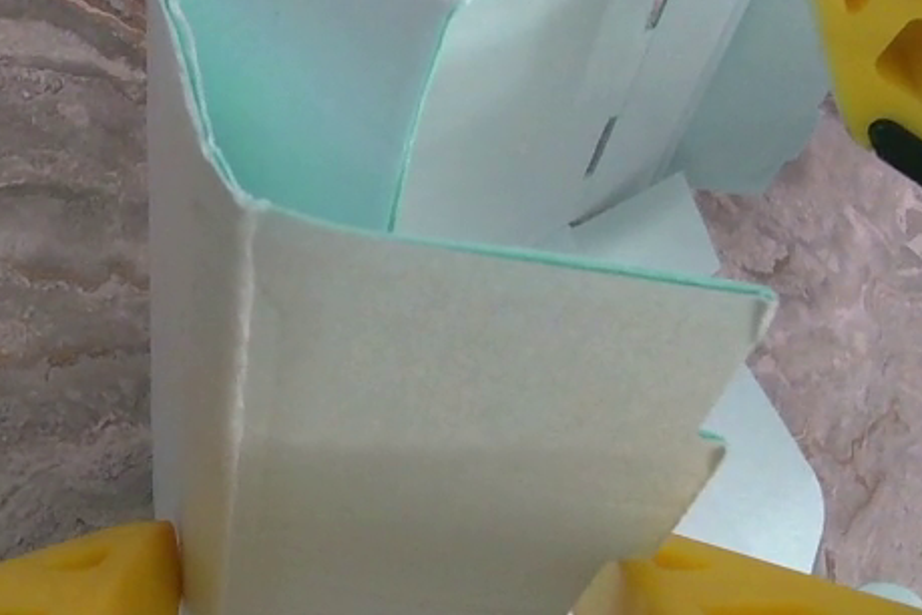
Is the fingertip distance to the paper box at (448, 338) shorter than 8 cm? Yes
